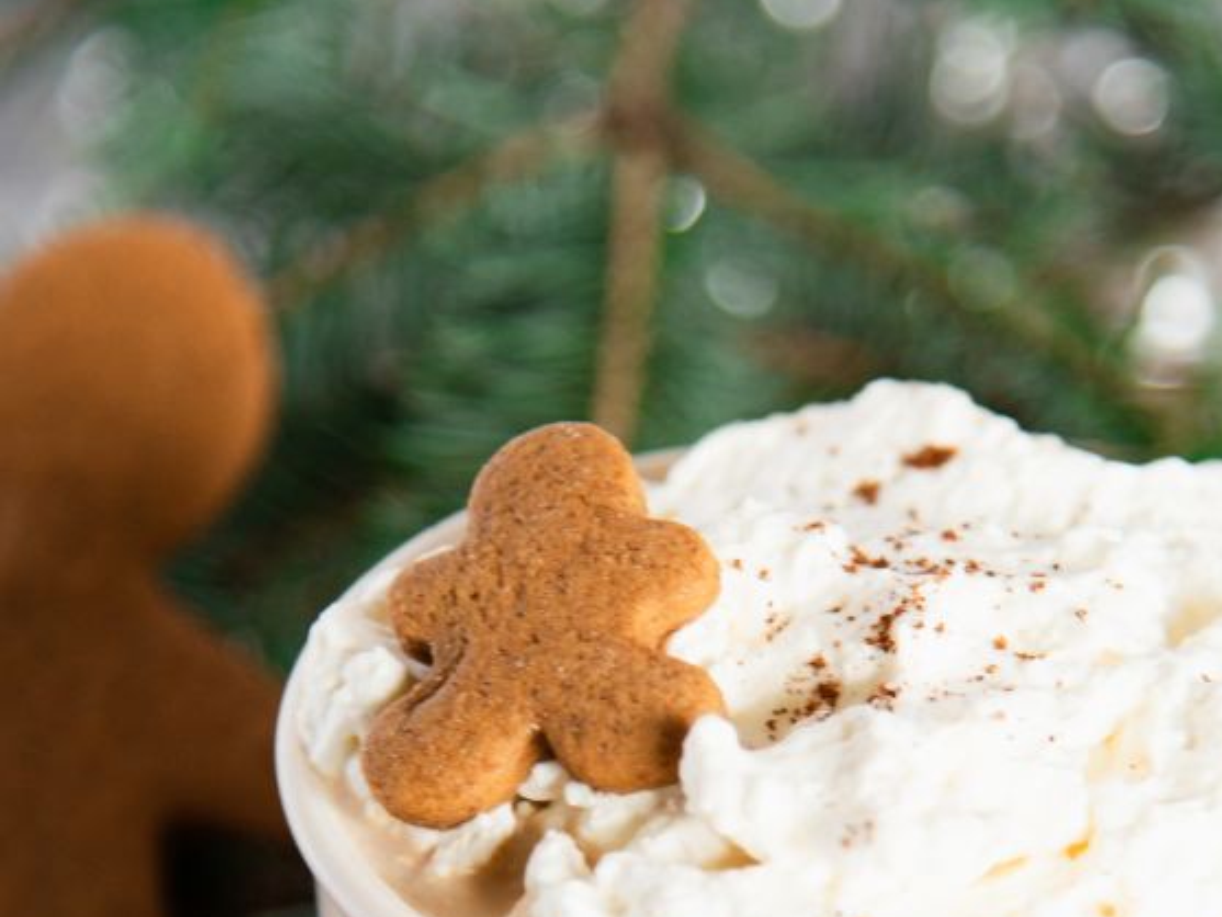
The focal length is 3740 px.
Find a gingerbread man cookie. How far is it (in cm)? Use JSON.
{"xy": [545, 635], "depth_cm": 29.8}
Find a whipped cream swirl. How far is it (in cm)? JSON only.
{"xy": [940, 740], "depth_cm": 28.5}
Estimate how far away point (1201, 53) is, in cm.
44.2
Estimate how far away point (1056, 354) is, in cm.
41.9
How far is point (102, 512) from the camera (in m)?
0.40
